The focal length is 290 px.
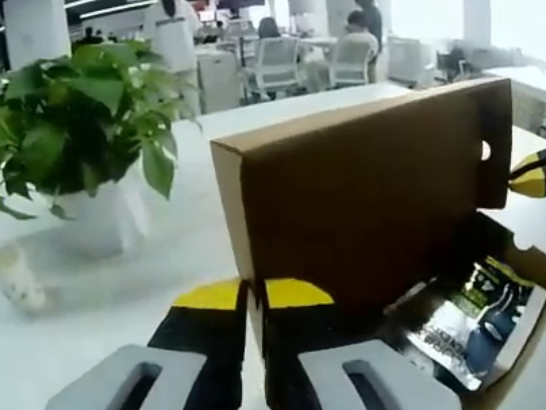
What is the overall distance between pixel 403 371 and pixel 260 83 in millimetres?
3119

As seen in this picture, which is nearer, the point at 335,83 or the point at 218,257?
the point at 218,257

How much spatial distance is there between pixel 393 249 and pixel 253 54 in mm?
3480

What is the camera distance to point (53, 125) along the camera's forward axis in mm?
233

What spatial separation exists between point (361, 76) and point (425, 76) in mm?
923

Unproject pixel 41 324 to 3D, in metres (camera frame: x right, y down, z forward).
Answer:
(-0.297, 0.180, 0.266)

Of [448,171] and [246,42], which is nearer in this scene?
[448,171]

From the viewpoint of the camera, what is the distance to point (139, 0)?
4547mm

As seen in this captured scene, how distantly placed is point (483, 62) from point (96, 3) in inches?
296.83

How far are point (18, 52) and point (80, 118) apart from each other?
17.376 feet

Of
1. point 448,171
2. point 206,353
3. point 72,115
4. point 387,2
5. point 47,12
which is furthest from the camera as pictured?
point 387,2

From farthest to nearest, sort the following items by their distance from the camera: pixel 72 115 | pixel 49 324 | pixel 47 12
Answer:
pixel 47 12 → pixel 49 324 → pixel 72 115

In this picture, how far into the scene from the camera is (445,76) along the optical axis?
3.64 meters

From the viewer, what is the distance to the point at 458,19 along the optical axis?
3379 millimetres

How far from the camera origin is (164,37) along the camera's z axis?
2089mm

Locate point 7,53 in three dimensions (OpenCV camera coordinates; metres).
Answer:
(-4.494, -2.311, 2.723)

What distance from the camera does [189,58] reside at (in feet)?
7.54

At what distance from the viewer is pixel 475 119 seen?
21.7 cm

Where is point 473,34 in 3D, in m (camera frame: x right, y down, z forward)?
(3.483, -2.562, 3.265)

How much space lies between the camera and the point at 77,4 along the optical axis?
3.88 m

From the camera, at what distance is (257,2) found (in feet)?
9.23

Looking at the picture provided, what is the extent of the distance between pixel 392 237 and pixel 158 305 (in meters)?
0.28
